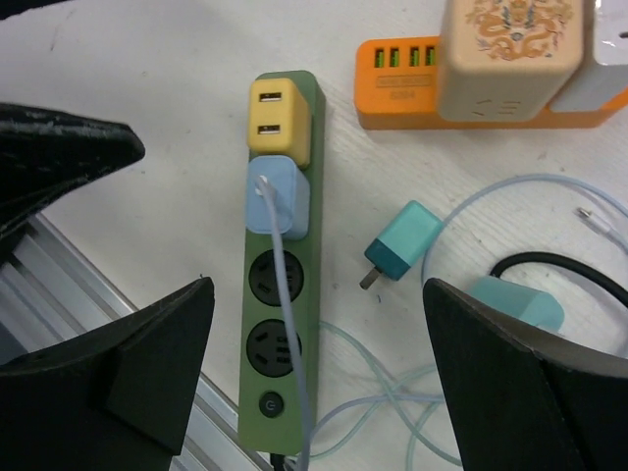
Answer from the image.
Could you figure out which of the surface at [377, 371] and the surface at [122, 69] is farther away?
the surface at [122, 69]
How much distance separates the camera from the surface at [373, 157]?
10.6 inches
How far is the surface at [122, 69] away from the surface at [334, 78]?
7.0 inches
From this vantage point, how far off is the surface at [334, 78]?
11.0 inches
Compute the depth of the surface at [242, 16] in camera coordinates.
11.6 inches
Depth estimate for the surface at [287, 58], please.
11.3 inches
